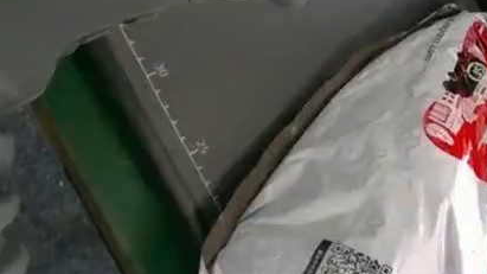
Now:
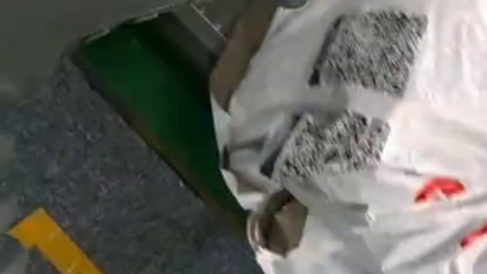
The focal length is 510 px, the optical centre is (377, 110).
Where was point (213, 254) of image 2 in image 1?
[73, 269]
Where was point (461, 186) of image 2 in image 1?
out of view
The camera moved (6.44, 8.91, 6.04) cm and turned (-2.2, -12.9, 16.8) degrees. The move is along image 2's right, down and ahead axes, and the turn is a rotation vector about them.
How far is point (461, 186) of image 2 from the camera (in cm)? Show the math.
Match in image 1: out of view, so can't triangulate
Estimated depth ≈ 19.2 cm
